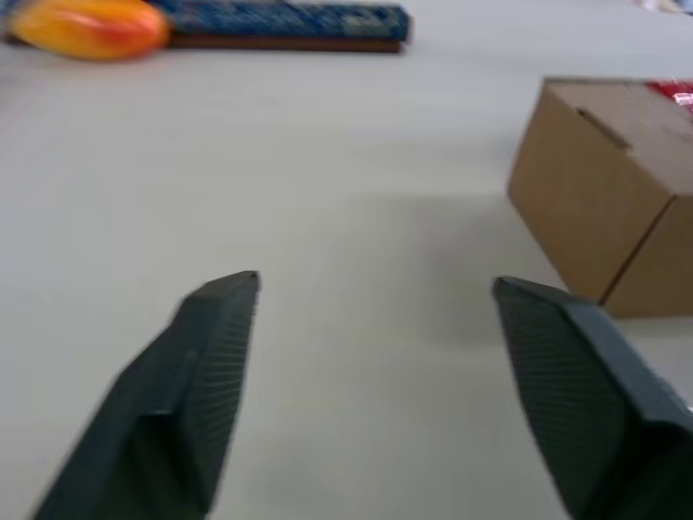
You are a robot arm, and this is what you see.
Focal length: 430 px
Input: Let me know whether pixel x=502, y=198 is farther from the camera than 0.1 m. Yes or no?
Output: yes
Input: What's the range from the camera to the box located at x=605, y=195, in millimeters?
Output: 160 mm
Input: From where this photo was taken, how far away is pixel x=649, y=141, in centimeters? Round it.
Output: 16 cm
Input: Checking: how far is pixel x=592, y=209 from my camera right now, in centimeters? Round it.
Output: 17 cm
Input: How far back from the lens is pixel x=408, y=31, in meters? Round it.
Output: 0.42 m
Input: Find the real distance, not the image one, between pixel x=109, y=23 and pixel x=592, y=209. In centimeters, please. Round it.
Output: 38 cm
